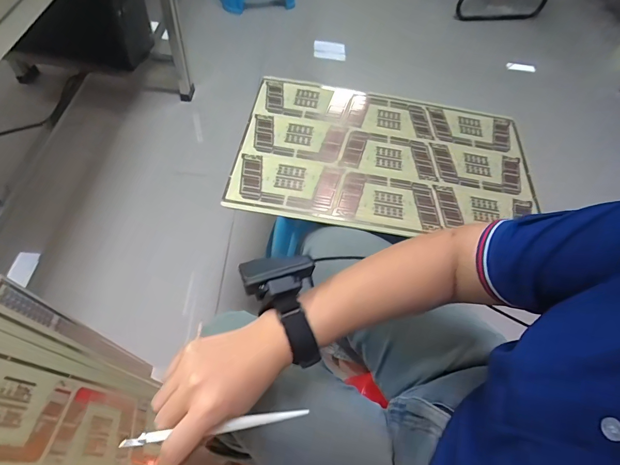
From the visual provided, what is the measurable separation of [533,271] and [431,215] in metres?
0.278

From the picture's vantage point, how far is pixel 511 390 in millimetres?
277

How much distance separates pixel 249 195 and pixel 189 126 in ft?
3.522

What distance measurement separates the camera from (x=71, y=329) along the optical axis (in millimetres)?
580

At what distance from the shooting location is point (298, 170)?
606 mm

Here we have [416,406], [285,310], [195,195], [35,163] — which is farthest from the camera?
[195,195]

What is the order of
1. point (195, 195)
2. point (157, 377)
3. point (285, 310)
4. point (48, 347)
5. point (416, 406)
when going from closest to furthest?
1. point (285, 310)
2. point (416, 406)
3. point (48, 347)
4. point (157, 377)
5. point (195, 195)

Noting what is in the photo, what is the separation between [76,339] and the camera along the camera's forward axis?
57.7 centimetres

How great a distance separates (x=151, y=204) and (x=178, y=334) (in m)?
0.666

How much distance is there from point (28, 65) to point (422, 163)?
137.1cm

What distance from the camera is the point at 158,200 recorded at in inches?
65.65

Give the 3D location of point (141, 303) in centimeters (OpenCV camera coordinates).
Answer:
(-81.2, 34.3, 177.3)

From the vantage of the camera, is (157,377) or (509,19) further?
(509,19)

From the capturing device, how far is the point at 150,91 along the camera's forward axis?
134.9cm

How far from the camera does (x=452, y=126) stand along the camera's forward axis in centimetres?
70.7

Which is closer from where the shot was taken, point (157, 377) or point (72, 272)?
point (157, 377)

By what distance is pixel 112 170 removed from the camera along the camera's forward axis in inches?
59.86

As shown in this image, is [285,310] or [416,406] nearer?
[285,310]

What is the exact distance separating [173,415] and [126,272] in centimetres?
161.2

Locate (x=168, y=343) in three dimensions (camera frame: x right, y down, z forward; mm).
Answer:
(-707, 553, 1832)

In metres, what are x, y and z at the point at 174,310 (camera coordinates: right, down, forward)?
(-0.678, 0.389, 1.838)

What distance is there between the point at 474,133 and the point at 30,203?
152.9 centimetres

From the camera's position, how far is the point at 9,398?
42.7 centimetres
